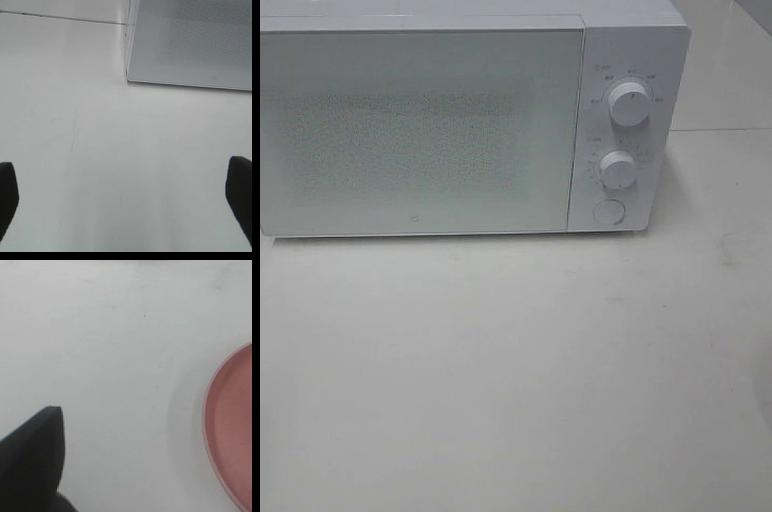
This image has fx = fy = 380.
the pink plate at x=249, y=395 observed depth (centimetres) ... 39.0
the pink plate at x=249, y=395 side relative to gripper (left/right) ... right
